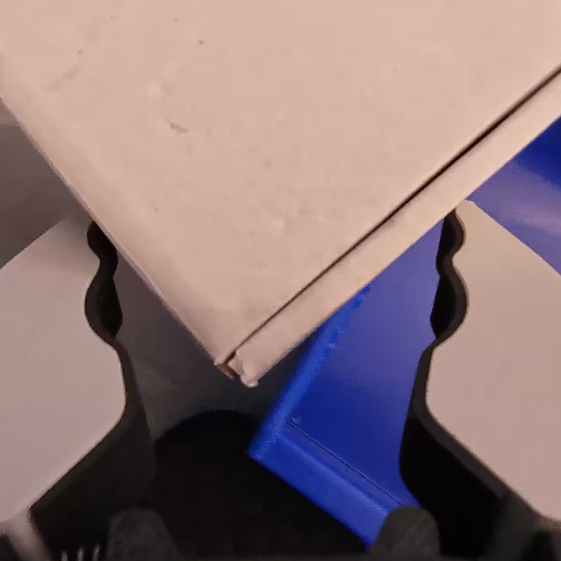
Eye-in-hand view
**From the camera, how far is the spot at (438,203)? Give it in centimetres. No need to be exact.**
9 cm

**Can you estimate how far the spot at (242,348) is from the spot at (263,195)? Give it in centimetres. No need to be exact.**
3 cm

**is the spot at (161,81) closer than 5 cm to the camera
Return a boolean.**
False

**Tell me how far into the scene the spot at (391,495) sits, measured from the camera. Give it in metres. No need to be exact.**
0.28 m

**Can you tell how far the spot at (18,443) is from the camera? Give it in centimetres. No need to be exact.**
7 cm

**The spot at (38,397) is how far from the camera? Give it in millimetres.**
78 mm

